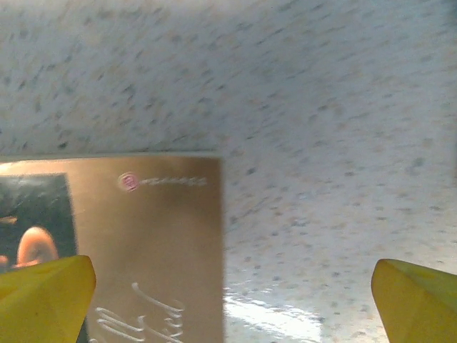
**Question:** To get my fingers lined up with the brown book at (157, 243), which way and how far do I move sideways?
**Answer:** Looks like 1.3 in left.

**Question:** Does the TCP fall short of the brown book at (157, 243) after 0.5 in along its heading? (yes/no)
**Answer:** Yes

